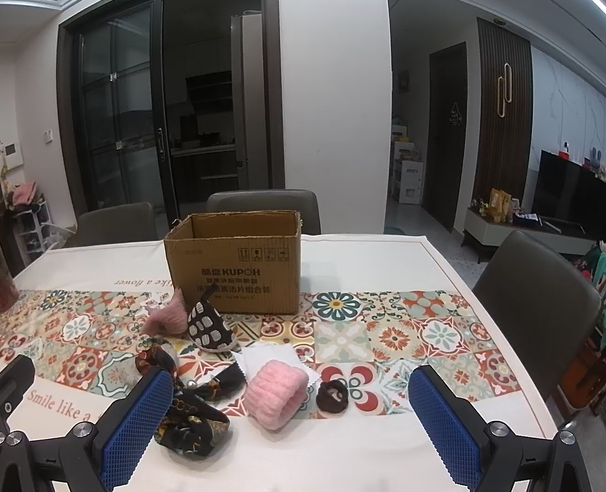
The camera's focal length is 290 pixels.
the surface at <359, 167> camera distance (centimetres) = 156.4
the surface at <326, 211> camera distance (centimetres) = 168.1
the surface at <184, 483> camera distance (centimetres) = 21.9
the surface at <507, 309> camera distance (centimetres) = 54.2
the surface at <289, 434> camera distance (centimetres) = 29.3
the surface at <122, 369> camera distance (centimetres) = 35.4
